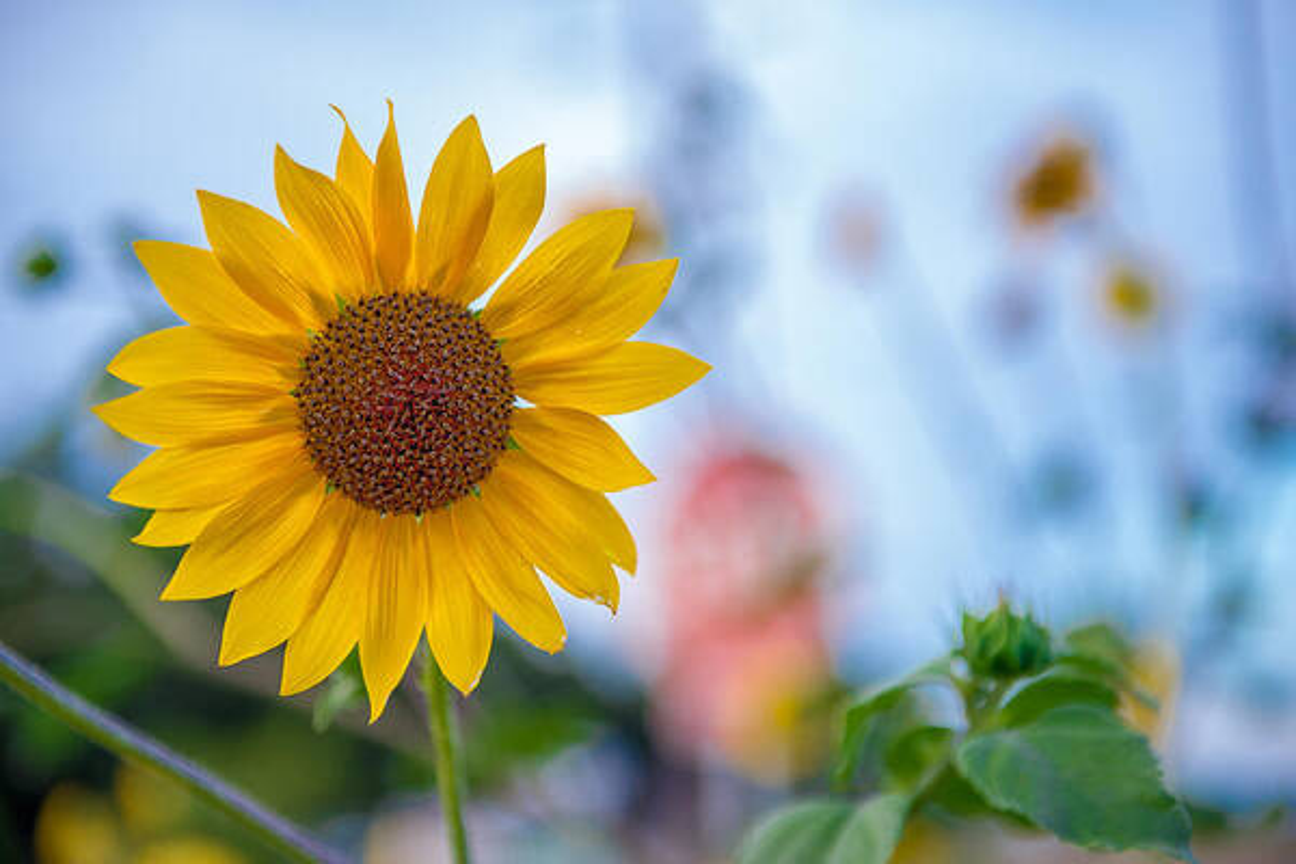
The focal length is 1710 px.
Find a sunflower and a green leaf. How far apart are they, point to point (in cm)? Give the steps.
Sunflower: pixel (394, 413), depth ≈ 42.7 cm
Green leaf: pixel (880, 713), depth ≈ 43.4 cm
Offset in the image plane ≈ 14.4 cm
Depth offset = 43.4 - 42.7 = 0.7 cm
Total distance = √(offset in the image plane² + depth offset²) = √(14.4² + 0.7²) = 14.4 cm
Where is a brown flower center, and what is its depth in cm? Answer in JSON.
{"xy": [405, 402], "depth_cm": 43.0}
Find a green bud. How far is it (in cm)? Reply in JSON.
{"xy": [1005, 644], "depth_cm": 40.4}
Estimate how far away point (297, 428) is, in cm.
41.8
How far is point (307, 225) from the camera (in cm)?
39.1
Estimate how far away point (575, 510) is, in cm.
41.2
